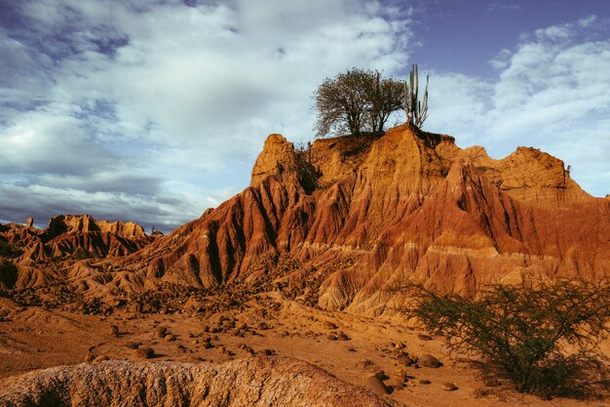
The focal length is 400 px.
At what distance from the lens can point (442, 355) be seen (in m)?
20.0

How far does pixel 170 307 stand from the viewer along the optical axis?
30.1 metres

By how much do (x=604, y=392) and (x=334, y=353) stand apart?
439 inches

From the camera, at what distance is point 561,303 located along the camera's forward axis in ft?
49.7

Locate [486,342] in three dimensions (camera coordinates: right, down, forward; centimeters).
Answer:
(696, 530, 1523)

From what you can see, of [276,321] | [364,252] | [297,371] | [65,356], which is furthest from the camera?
[364,252]

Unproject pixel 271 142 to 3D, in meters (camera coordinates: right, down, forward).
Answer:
(-4.23, -7.72, 50.06)

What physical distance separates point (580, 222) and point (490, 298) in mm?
16948

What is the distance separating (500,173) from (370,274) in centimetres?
1554

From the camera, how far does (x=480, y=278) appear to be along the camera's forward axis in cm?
2608

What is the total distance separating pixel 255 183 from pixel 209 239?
10932 mm

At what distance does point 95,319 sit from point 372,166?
2753 centimetres

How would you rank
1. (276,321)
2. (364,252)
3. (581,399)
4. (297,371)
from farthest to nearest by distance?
(364,252)
(276,321)
(581,399)
(297,371)

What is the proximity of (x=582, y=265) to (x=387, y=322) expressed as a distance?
1401cm

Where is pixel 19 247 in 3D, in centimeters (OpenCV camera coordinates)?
(-5600, 862, 7819)

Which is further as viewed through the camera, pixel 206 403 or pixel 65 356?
pixel 65 356

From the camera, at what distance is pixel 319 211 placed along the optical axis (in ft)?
134

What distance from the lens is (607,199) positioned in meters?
29.6

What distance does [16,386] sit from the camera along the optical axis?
6754mm

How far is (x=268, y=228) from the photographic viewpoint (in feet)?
137

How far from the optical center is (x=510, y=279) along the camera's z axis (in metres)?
24.8

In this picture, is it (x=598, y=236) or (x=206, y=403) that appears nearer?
(x=206, y=403)
